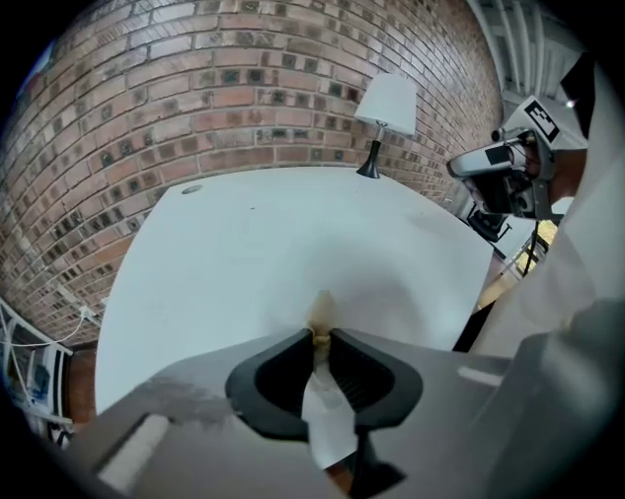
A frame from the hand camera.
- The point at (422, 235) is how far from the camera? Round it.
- approx. 25cm
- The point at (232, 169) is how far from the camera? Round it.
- approx. 41cm
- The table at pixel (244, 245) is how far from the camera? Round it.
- approx. 18cm
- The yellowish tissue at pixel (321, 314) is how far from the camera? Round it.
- approx. 11cm
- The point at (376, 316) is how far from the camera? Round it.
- approx. 13cm
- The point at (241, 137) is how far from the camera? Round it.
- approx. 37cm
